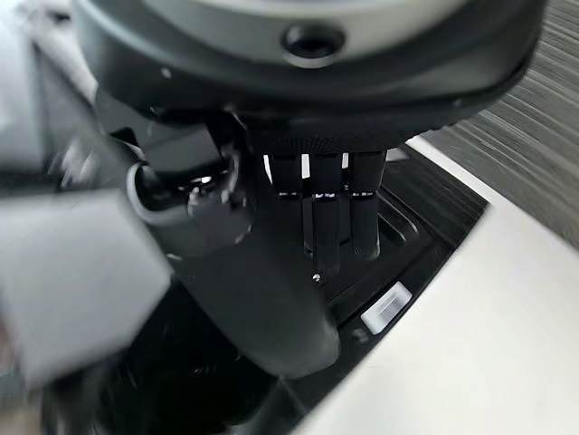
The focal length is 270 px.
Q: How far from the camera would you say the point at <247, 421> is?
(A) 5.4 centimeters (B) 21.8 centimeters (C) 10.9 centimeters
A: C
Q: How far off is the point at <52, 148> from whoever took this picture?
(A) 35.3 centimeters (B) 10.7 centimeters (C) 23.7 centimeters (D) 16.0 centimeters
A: D
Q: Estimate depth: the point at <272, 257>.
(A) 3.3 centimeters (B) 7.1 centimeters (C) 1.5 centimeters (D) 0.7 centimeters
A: B
